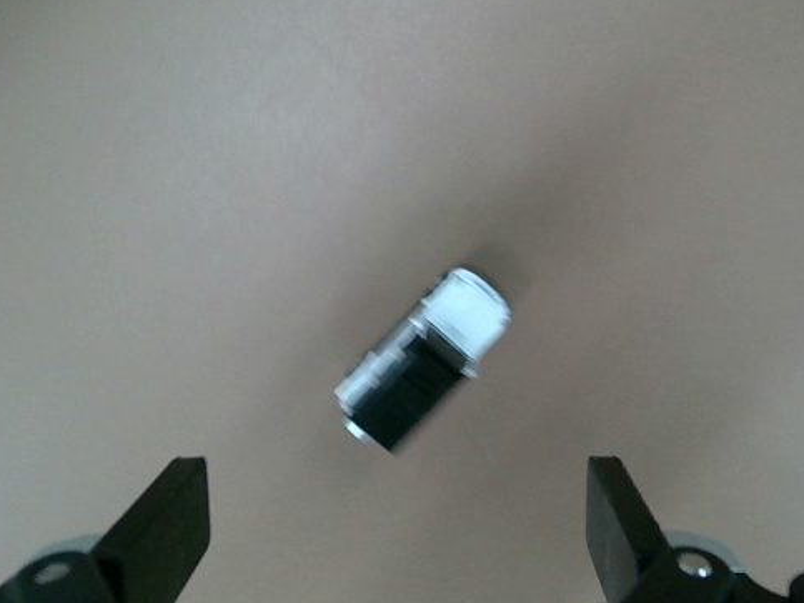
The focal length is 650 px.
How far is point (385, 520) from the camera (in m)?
0.470
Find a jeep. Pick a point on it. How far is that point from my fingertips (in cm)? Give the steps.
Where the fingertips would meet: at (399, 471), depth ≈ 16.4 cm
Jeep: at (423, 363), depth ≈ 41.1 cm
Forward = object depth − fingertip depth = 41.1 − 16.4 = 24.7 cm
Right of the fingertips ≈ 0.0 cm
Down from the fingertips ≈ 2.5 cm
Total distance = √(forward² + right² + down²) = √(24.7² + 0.0² + 2.5²) = 24.8 cm
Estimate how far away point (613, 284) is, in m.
0.466
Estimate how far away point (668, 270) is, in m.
0.469
